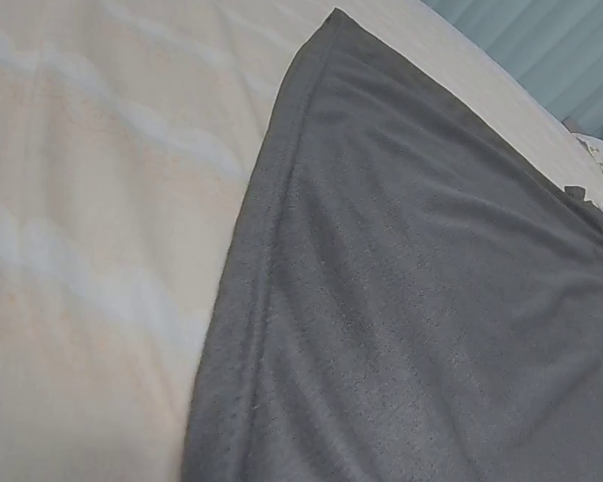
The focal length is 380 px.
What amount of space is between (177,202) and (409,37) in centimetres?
49.3

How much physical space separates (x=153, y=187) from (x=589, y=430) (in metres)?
0.254

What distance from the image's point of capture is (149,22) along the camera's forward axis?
190 mm

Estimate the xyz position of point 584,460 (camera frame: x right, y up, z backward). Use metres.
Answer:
(0.151, -0.111, -0.145)

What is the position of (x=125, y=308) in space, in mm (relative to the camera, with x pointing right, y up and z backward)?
(-47, -17, -96)

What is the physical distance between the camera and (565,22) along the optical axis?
1257 millimetres

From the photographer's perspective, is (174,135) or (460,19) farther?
(460,19)

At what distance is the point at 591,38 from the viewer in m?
1.268

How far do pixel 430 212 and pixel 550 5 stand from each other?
1.676 m

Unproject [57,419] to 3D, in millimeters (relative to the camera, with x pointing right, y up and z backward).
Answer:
(-56, -38, -71)

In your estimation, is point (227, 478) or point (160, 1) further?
point (160, 1)

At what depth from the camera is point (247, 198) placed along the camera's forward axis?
140 mm

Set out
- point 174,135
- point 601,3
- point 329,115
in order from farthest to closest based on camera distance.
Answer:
point 601,3 > point 329,115 > point 174,135

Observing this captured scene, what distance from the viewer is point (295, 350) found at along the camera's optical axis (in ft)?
0.363

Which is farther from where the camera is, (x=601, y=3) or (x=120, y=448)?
(x=601, y=3)

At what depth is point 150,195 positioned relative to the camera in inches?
4.83

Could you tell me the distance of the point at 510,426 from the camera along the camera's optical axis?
131 millimetres

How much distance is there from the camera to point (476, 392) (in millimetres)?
133

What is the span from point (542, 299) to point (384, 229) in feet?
0.451

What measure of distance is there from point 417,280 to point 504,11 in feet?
5.465

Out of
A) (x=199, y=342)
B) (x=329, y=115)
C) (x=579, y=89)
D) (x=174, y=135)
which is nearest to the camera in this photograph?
(x=199, y=342)

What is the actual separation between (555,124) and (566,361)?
115.6cm

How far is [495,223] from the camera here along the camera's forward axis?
246mm
